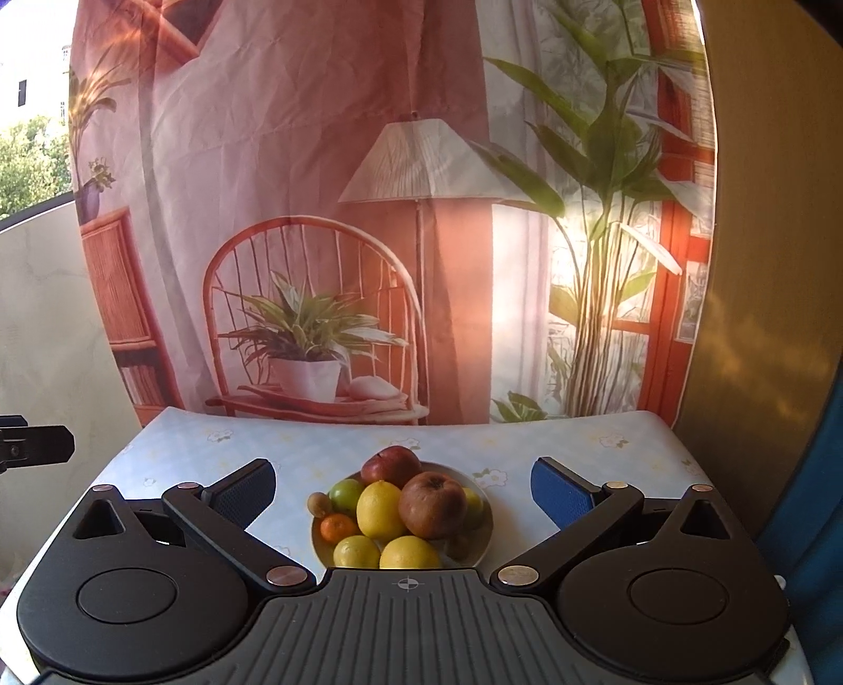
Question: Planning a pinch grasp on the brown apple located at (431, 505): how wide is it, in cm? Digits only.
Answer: 6.3

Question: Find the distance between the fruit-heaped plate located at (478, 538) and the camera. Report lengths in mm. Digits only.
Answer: 373

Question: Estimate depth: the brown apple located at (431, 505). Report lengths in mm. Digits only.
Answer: 335

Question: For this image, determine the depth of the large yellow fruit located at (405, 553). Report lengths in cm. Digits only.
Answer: 32.1

